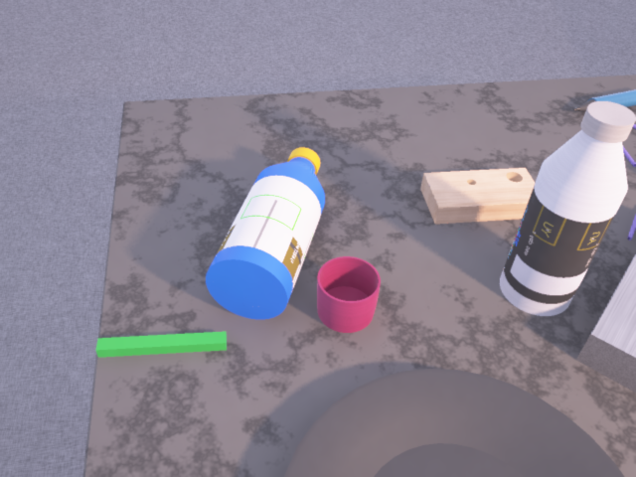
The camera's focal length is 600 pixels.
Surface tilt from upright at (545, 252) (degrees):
0
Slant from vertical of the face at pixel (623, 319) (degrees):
90
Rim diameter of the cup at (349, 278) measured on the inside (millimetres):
45
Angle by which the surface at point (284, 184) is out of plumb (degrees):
85
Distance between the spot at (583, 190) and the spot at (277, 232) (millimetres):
217
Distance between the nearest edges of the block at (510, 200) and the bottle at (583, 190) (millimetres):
58
